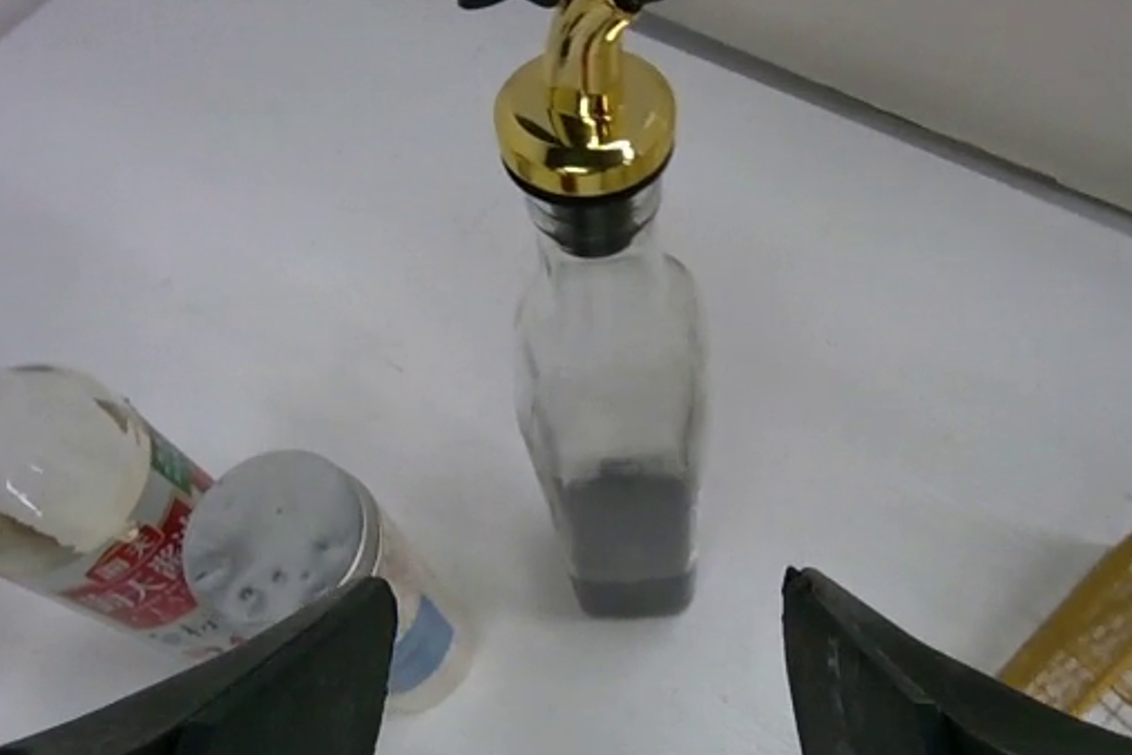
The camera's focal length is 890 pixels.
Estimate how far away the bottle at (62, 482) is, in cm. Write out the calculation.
Actual size ≈ 6.3 cm
Endpoints: (18, 584), (104, 388)
Size in the image = sqrt((104 - 18)^2 + (584 - 388)^2) = 214 px
Depth = focal length * actual size / size in the image = 890 * 6.3 / 214 = 26.2 cm
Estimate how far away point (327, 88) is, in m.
0.548
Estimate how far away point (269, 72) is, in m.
0.557
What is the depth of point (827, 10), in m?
0.499
